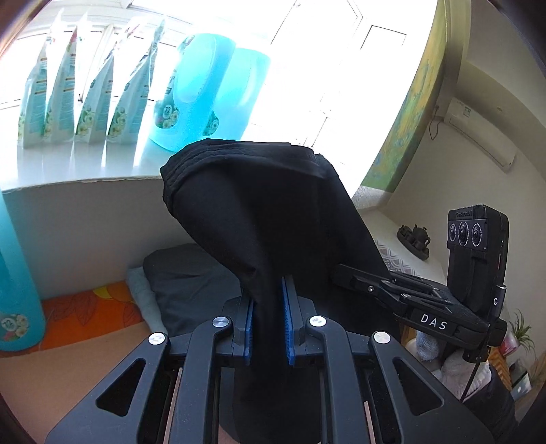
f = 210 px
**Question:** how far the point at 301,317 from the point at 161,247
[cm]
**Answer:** about 29.9 cm

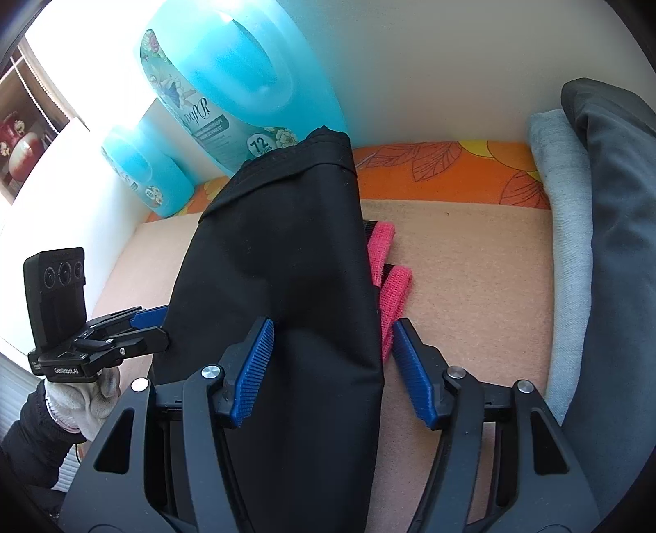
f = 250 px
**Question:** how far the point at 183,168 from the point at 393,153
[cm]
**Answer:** about 41.5 cm

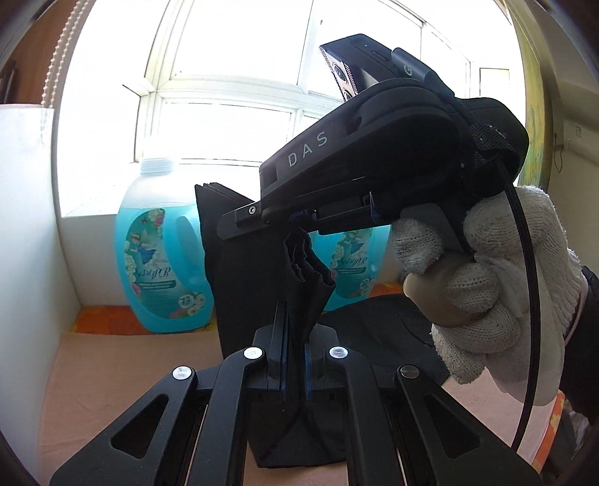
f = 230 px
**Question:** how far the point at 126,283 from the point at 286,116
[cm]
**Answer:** about 113.2 cm

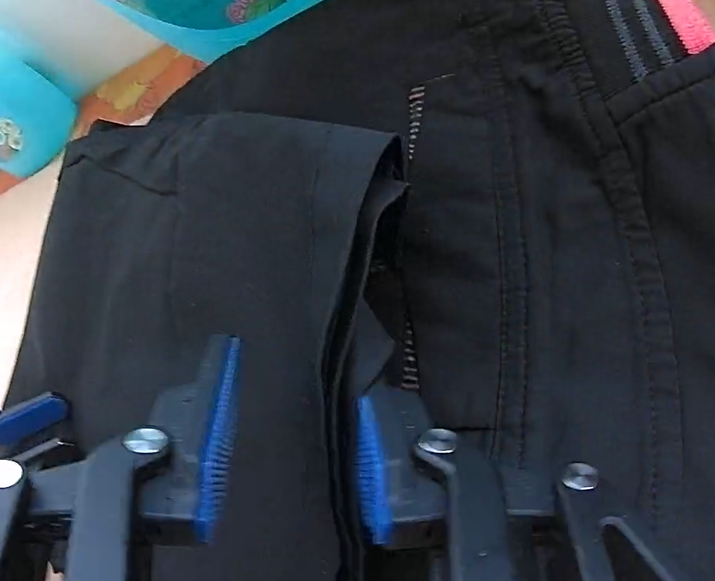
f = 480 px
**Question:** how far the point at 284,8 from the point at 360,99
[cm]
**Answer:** about 7.9 cm

